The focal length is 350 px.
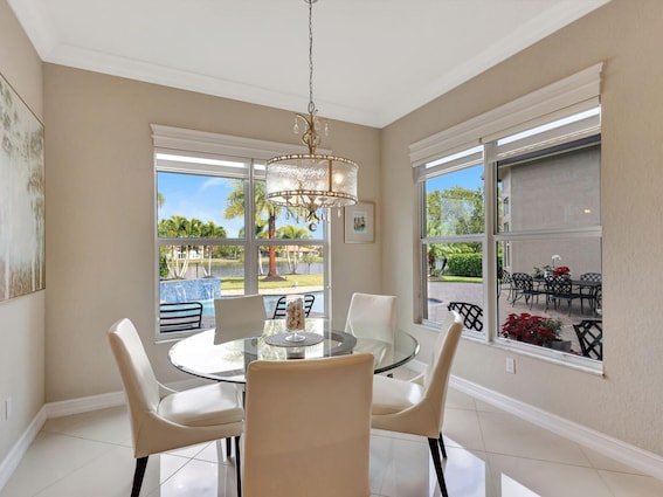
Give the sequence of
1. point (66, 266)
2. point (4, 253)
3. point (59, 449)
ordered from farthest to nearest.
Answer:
1. point (66, 266)
2. point (59, 449)
3. point (4, 253)

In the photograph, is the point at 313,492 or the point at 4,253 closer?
the point at 313,492

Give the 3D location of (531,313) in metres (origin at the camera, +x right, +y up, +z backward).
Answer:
(1.56, -0.51, -2.74)

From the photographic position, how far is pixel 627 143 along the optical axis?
2.04 m

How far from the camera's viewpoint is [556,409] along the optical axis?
7.86 ft

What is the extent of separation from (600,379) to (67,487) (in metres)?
3.13

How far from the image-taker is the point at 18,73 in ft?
7.34

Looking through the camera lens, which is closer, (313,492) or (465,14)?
(313,492)

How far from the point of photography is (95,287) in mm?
2886

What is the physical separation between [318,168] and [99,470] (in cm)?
215

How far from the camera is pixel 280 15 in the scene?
2367mm

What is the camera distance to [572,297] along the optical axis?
2.46 metres

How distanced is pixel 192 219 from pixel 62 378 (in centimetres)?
160

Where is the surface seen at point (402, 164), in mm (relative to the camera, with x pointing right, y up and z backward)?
(784, 926, -3874)

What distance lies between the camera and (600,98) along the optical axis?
2.16m

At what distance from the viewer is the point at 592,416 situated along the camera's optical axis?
2204 millimetres

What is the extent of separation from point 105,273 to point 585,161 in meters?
3.68

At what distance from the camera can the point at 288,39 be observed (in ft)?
8.60

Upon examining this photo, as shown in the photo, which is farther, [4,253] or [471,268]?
[471,268]

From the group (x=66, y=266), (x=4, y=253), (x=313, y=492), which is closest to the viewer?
(x=313, y=492)

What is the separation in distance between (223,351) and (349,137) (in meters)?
2.83

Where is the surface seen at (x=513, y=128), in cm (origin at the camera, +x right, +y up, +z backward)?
(139, 92, -267)

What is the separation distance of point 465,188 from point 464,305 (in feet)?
3.59
